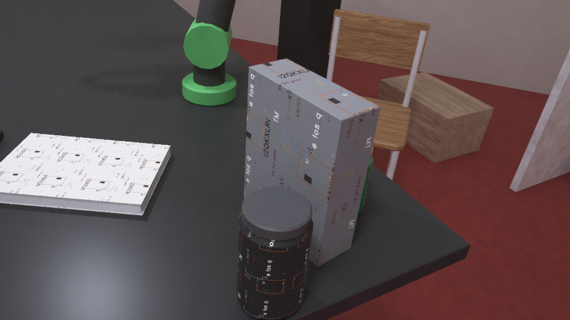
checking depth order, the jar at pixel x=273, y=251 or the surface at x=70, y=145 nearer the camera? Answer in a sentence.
I'd say the jar at pixel x=273, y=251.
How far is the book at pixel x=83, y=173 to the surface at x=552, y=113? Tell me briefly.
Looks like 219.8 cm.
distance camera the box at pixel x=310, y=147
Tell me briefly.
Maybe 51.8 cm.
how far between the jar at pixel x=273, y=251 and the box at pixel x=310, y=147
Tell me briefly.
About 13.4 cm.
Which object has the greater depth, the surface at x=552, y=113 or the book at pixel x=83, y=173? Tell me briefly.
the surface at x=552, y=113
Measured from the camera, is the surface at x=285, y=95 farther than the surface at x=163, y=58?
Nope.
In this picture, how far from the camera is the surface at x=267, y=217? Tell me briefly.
Estimated at 44.7 cm.
